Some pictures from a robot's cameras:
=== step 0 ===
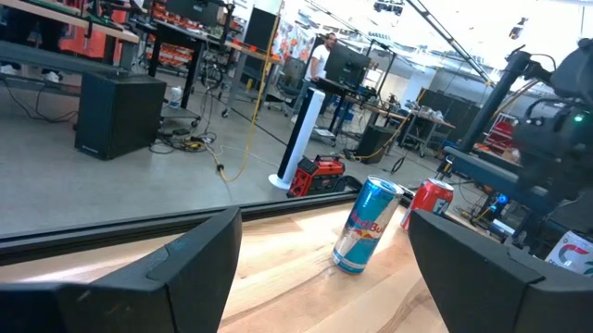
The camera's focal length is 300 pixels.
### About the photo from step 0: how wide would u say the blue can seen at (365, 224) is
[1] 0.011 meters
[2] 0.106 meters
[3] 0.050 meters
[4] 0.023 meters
3

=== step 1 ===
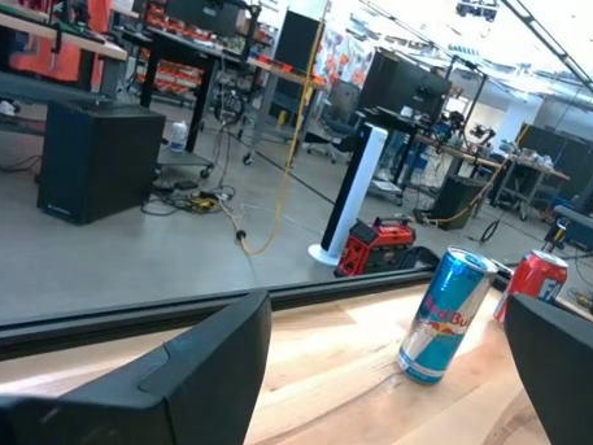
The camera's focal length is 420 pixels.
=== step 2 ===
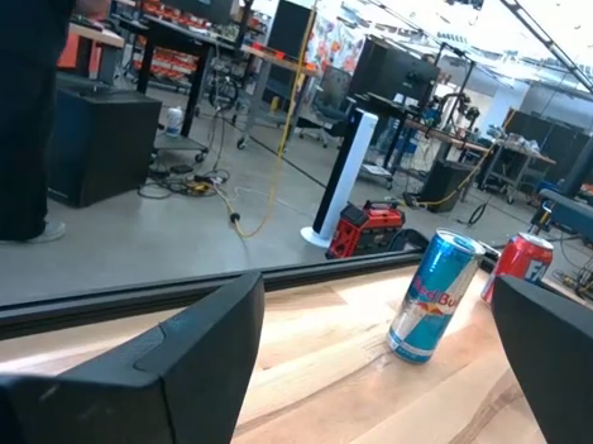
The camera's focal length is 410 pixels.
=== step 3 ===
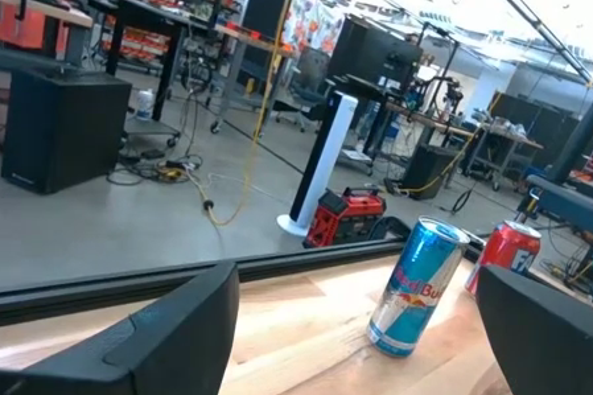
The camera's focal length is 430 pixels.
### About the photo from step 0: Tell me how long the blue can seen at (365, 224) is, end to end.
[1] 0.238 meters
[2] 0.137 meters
2

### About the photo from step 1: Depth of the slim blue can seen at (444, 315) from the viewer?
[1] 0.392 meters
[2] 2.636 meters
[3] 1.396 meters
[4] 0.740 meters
1

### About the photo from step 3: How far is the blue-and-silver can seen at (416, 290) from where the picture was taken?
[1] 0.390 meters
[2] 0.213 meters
1

